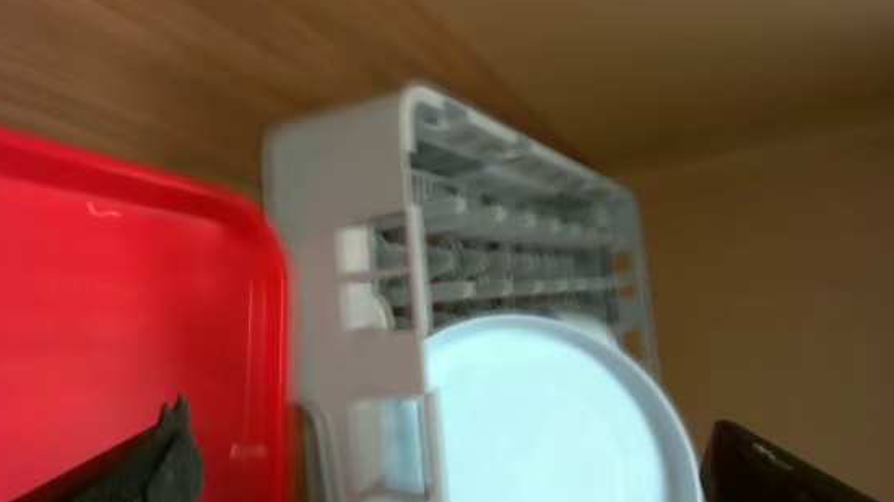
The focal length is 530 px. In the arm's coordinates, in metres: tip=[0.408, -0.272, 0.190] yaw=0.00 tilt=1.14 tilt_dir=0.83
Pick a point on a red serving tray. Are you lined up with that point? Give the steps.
Red serving tray: at (109, 270)
Where the gripper would land if it went straight down: (16, 421)
Gap right in the image ≈ 0.022 m
Gap up in the image ≈ 0.067 m
Image right, in the arm's axes = (cos(yaw), sin(yaw)) = (cos(0.00), sin(0.00)) = (1.000, 0.000)
Image up, in the arm's axes = (-sin(yaw), cos(yaw)) = (0.000, 1.000)
Move = gap right × image right + gap up × image up = 0.022 × (1.000, 0.000) + 0.067 × (0.000, 1.000) = (0.022, 0.067) m
Target = tip + move = (0.408, -0.272) + (0.022, 0.067) = (0.430, -0.205) m
Length of the move = √(0.022² + 0.067²) = 0.071 m
Lined up (within 0.02 m)? 0.071 ≥ 0.02, so no
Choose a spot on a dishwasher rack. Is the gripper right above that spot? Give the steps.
Dishwasher rack: at (444, 221)
Where the gripper would land if it went straight down: (16, 421)
Gap right in the image ≈ 0.223 m
Gap up in the image ≈ 0.143 m
Image right, in the arm's axes = (cos(yaw), sin(yaw)) = (cos(0.00), sin(0.00)) = (1.000, 0.000)
Image up, in the arm's axes = (-sin(yaw), cos(yaw)) = (0.000, 1.000)
Move = gap right × image right + gap up × image up = 0.223 × (1.000, 0.000) + 0.143 × (0.000, 1.000) = (0.223, 0.143) m
Target = tip + move = (0.408, -0.272) + (0.223, 0.143) = (0.631, -0.129) m
Length of the move = √(0.223² + 0.143²) = 0.265 m
Lined up (within 0.02 m)? 0.265 ≥ 0.02, so no
